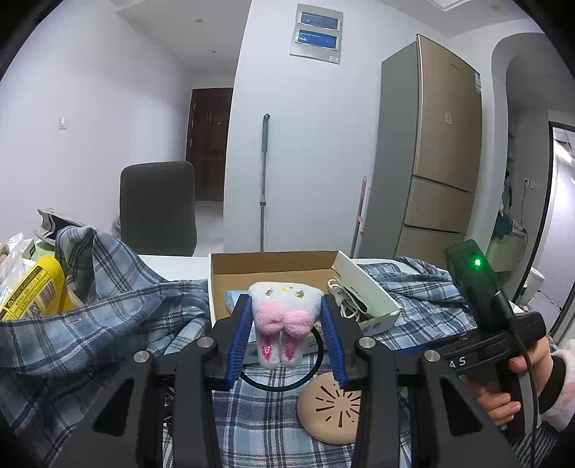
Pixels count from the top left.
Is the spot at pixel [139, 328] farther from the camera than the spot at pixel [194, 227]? No
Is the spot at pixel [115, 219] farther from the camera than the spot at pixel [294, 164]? Yes
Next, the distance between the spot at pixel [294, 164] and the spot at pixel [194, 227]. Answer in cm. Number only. 70.2
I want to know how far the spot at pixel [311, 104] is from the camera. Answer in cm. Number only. 117.0
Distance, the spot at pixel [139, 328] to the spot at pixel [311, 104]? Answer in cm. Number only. 140.0
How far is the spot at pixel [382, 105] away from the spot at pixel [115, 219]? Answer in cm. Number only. 252.8
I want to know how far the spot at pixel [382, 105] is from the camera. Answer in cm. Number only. 113.4
